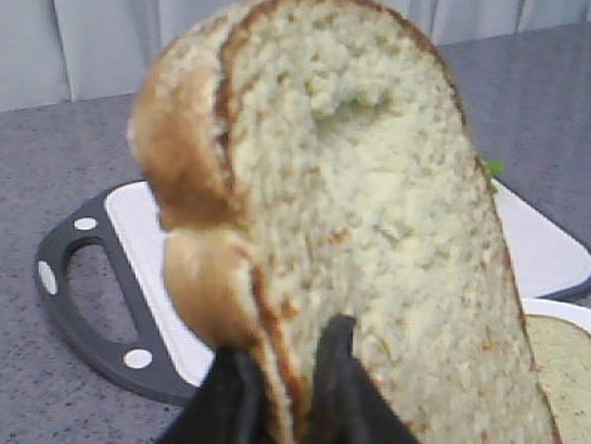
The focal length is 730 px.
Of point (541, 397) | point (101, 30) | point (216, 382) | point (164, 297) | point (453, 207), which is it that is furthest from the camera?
point (101, 30)

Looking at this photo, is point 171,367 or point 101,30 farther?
point 101,30

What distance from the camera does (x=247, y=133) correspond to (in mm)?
115

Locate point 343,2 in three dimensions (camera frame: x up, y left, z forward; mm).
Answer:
(43, -9, 145)

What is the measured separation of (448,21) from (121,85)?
1.276 ft

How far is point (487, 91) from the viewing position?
0.761m

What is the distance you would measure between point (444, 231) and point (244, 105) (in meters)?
0.068

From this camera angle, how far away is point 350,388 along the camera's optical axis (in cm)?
10.0

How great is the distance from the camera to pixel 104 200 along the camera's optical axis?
1.816 ft

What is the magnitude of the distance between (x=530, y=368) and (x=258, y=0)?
11.9cm

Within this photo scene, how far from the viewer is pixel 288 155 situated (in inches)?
4.87

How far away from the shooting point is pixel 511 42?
0.885 metres

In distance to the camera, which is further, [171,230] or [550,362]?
[550,362]

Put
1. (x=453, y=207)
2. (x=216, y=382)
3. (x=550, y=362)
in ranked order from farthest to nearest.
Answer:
(x=550, y=362)
(x=453, y=207)
(x=216, y=382)

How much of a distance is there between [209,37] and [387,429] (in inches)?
2.64

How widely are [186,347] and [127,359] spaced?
34 millimetres

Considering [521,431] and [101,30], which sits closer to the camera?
[521,431]

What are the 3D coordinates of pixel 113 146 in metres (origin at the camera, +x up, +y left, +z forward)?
(0.065, 0.158, 0.639)

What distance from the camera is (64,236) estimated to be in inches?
19.93

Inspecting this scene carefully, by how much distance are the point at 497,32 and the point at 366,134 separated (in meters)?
0.818

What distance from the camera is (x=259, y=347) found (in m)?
0.110

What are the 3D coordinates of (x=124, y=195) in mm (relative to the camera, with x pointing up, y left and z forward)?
(20, 131, 559)

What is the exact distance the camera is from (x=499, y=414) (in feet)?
0.562
